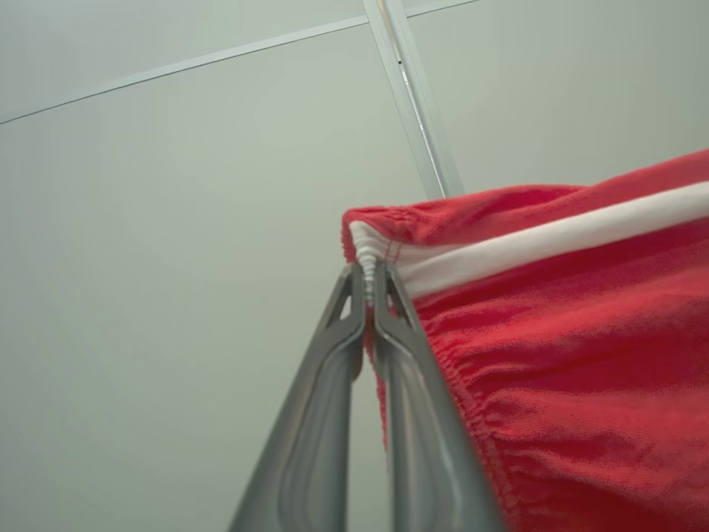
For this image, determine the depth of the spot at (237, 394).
Looks like 60.0 cm.
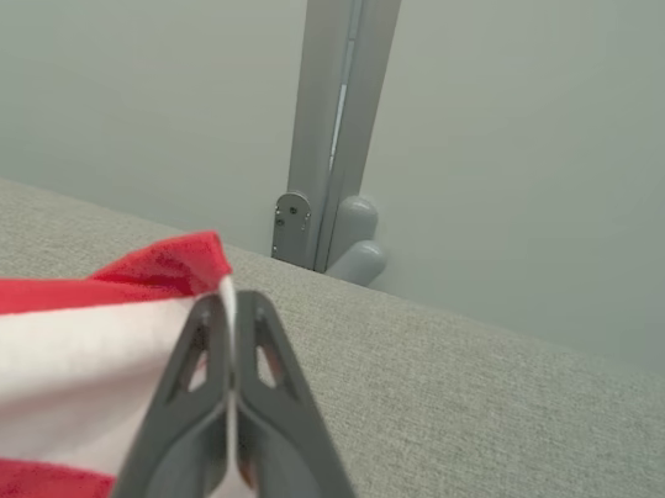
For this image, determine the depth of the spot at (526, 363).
Looks like 26.9 cm.
